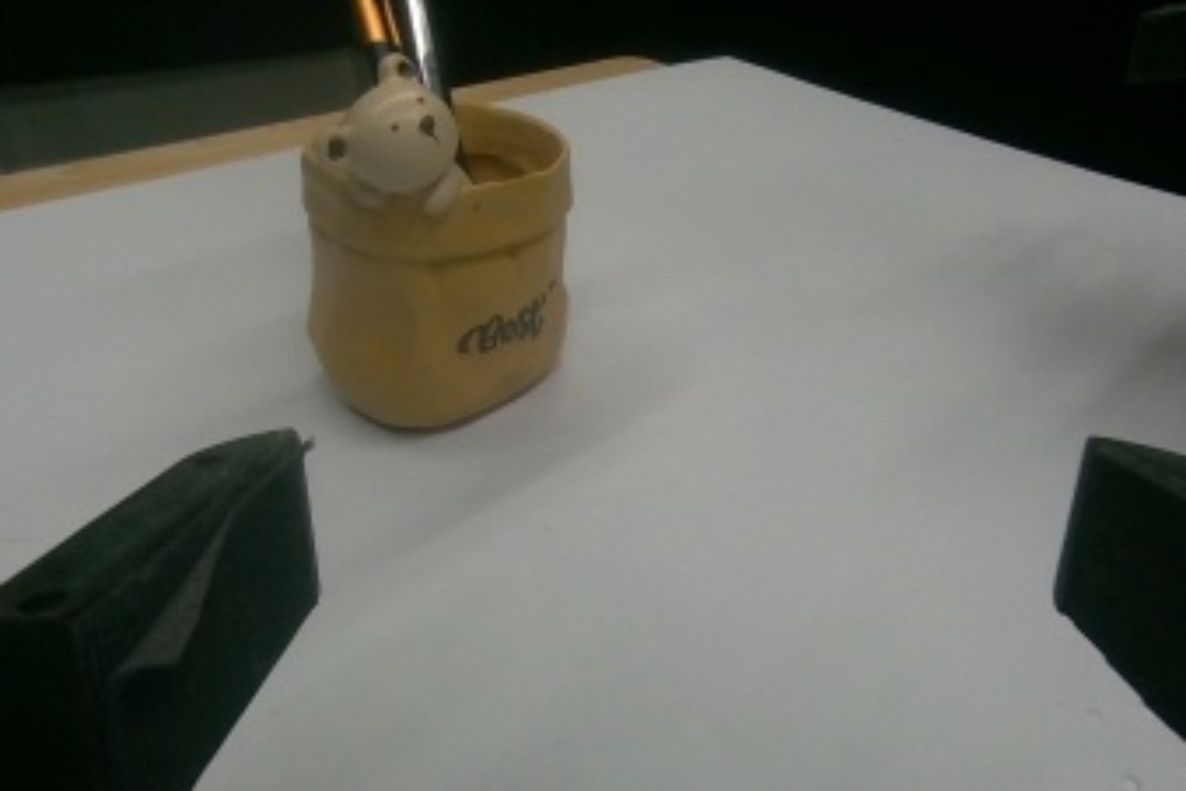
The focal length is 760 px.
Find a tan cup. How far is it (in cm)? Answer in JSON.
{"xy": [435, 288], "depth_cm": 20.9}
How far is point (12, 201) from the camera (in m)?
0.38
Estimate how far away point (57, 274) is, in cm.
29.6
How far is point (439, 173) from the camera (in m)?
0.19
